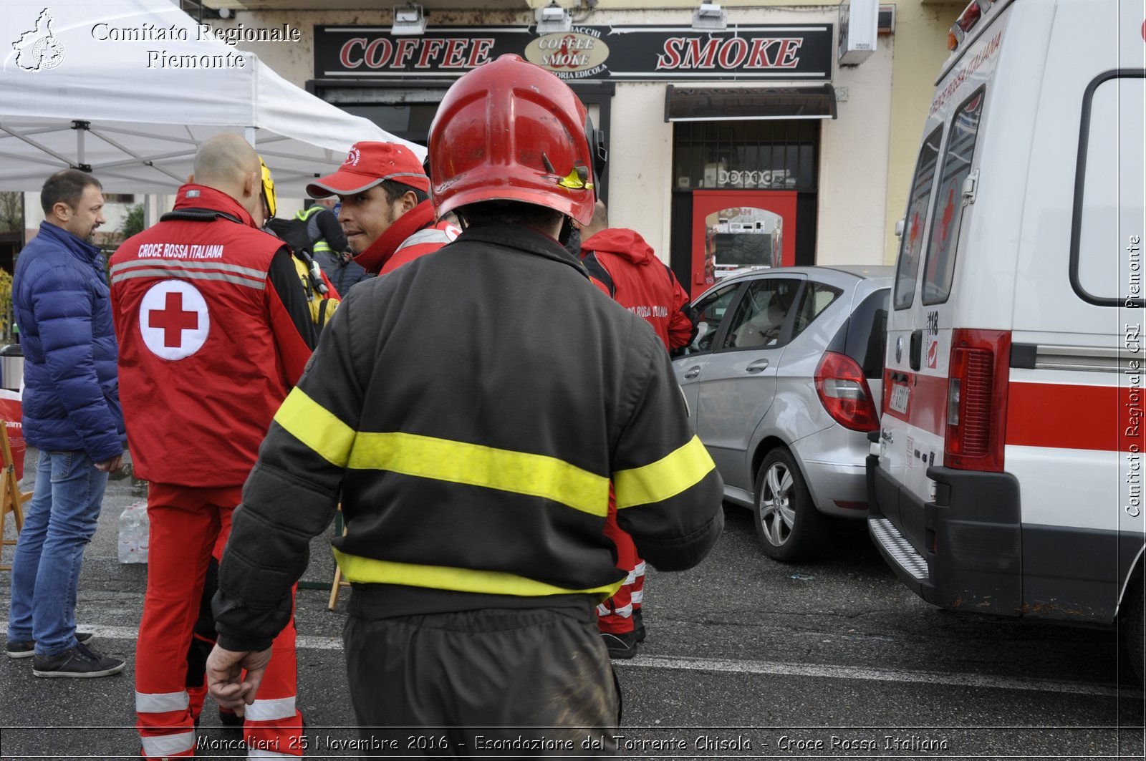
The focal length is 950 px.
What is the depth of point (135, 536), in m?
5.211
